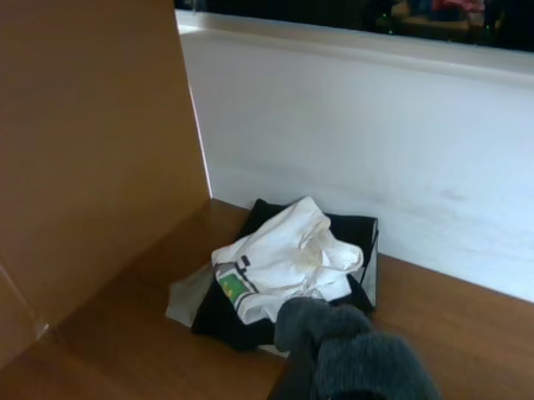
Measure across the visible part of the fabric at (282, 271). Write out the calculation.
Physical size ≈ 18.9 cm
Endpoints: (232, 302), (336, 239)
Size in the image = sqrt((336 - 232)^2 + (302 - 239)^2) = 122 px
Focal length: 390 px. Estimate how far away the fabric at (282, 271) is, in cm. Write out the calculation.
Depth = focal length * physical size / size in the image = 390 * 18.9 / 122 = 60.4 cm
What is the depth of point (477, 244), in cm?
65.9
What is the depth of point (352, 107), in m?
0.62
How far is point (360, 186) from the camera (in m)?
0.70
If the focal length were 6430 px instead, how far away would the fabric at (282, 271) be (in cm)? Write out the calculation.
Depth = focal length * physical size / size in the image = 6430 * 18.9 / 122 = 996.1 cm
